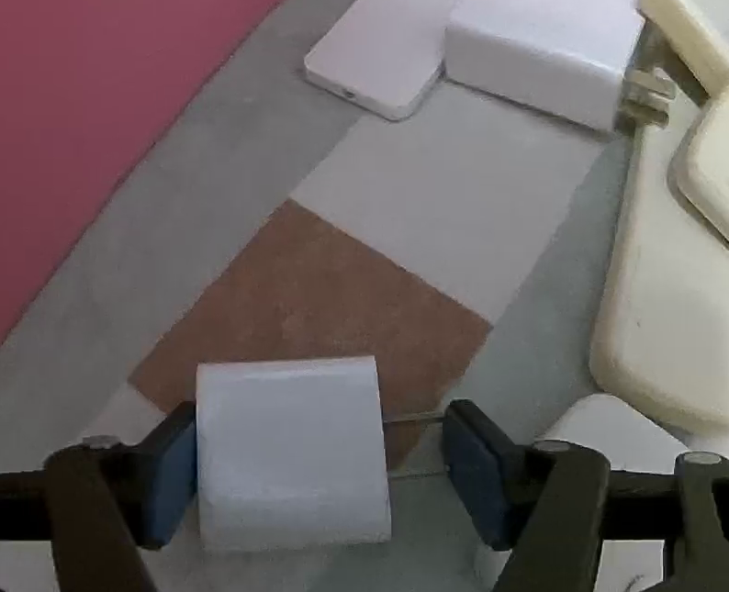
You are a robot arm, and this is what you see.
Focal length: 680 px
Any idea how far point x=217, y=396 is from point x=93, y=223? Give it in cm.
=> 9.7cm
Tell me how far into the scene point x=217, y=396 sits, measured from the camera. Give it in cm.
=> 12.7cm
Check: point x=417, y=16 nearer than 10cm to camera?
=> no
